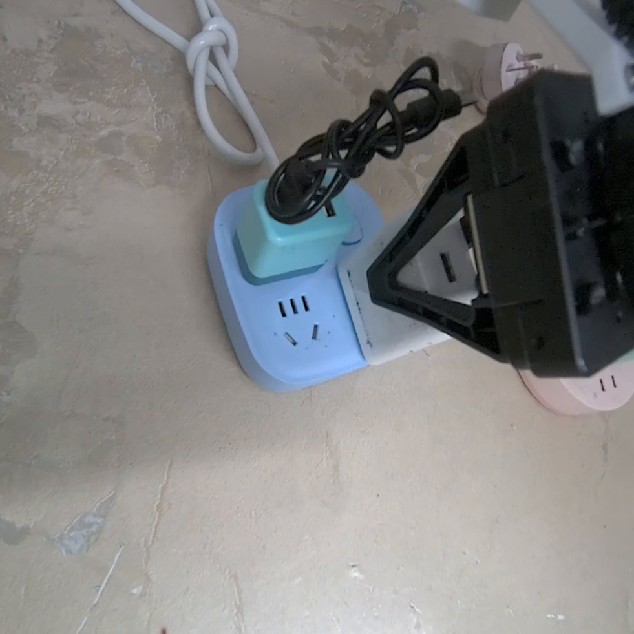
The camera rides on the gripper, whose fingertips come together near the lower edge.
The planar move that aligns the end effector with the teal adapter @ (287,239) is 1.8 centimetres left and 5.4 centimetres up.
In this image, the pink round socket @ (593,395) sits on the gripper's right.
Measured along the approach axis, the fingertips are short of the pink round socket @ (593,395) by 19.0 centimetres.
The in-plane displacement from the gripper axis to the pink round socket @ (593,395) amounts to 17.5 centimetres right and 5.5 centimetres down.
